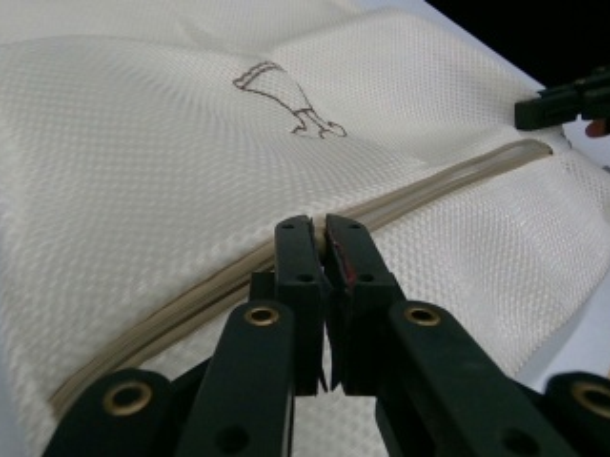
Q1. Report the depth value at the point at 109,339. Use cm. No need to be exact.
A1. 11 centimeters

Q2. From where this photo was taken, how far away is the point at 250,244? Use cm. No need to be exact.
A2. 14 centimeters

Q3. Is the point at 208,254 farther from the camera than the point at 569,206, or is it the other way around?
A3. the point at 569,206

